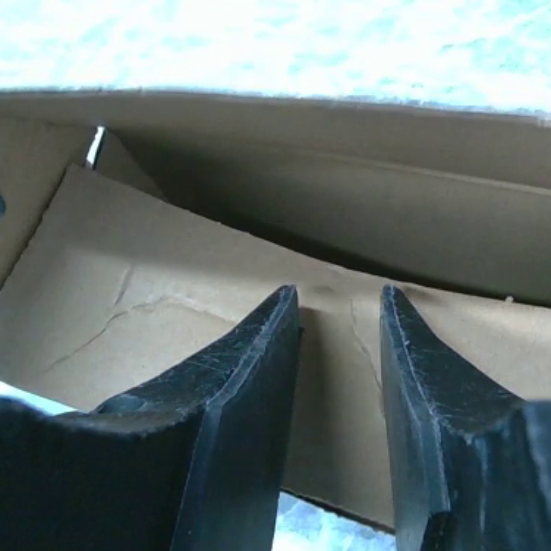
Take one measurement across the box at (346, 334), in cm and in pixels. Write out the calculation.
Real size ≈ 9.8 cm
Edge pixels: (337, 509), (360, 102)
Apparent size = √((360 − 337)² + (509 − 102)²) = 408 px
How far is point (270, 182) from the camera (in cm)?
18.9
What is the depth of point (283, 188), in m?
0.192
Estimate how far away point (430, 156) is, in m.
0.161
